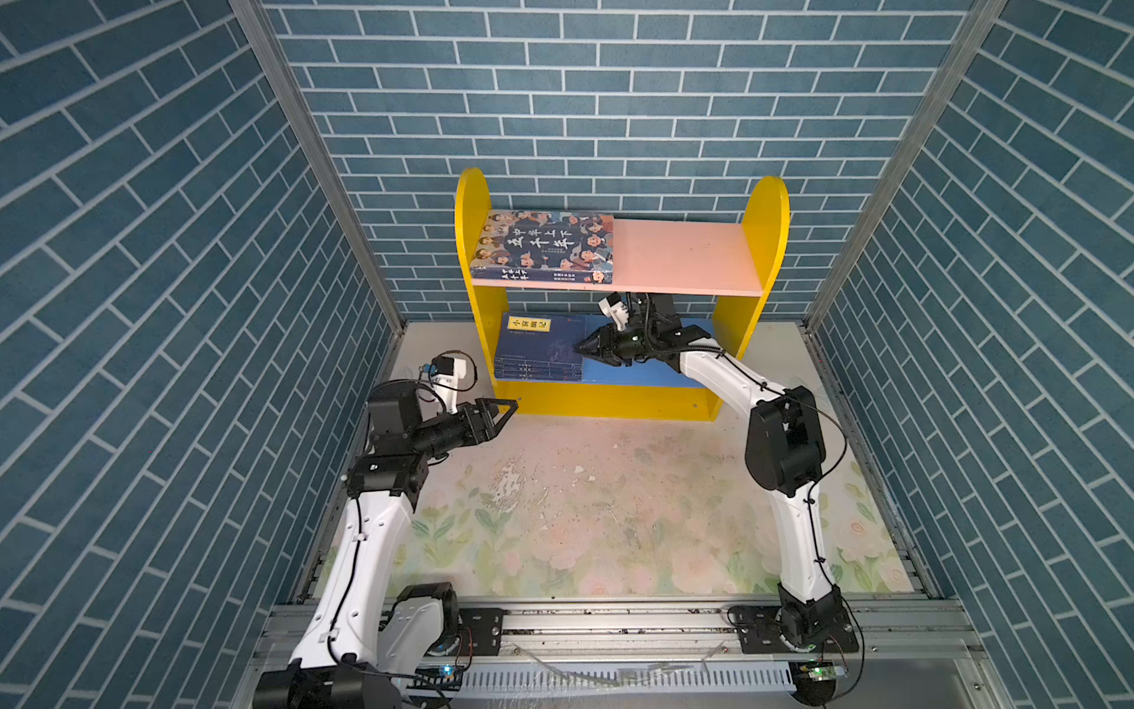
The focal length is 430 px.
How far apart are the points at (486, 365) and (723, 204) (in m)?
0.650
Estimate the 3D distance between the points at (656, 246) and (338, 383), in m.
0.773
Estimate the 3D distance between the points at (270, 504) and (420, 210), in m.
0.680
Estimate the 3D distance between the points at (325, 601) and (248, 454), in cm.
43.0
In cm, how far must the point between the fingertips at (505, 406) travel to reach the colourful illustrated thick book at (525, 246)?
28.1
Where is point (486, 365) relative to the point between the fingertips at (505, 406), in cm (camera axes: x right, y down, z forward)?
-6.8, -7.0, 15.3
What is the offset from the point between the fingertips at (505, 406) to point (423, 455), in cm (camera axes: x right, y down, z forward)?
-8.1, 5.1, -16.4
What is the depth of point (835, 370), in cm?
119.0
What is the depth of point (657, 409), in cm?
104.8
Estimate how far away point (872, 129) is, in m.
0.885
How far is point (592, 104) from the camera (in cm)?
84.4
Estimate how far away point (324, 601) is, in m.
0.428
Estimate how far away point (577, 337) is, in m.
0.958
